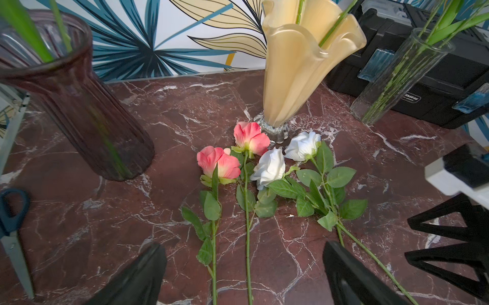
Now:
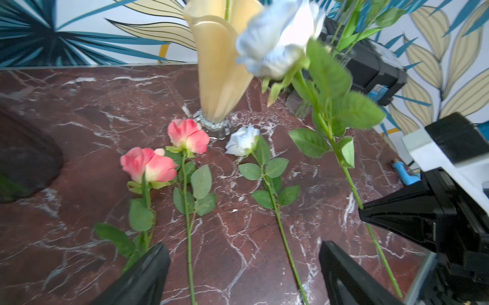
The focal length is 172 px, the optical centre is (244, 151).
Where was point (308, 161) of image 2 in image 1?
[376, 173]
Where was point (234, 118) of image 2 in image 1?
[293, 122]
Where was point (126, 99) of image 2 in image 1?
[198, 103]
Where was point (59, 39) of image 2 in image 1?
[155, 56]
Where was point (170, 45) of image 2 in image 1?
[235, 54]
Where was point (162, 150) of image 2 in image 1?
[229, 150]
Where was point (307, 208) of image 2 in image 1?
[374, 227]
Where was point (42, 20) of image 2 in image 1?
[146, 42]
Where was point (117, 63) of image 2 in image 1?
[192, 72]
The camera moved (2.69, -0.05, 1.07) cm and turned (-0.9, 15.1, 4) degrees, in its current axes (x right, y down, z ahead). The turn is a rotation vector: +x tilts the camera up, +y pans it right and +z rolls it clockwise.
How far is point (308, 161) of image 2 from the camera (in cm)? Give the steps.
In image 1: (376, 173)
Lens distortion: small
With the camera's turn undone = (376, 173) rotated by (0.9, -15.1, -4) degrees = (316, 161)
Shift in x = 316 - 308 = 8 px, too small to triangulate
Depth ~ 46.1 cm
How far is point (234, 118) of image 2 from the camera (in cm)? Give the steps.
In image 1: (293, 122)
Lens distortion: small
With the camera's turn undone = (293, 122) rotated by (0.9, -15.1, -4) degrees = (244, 119)
Shift in x = 244 - 234 = 10 px
Pixels from centre = 244 - 244 = 0 px
Depth = (focal length * move right - pixels from centre * move ahead) / shift = (172 * 2.69 - 0 * 1.07) / 10 = (462.68 - 0) / 10 = 462.68 / 10 = 46.3 cm
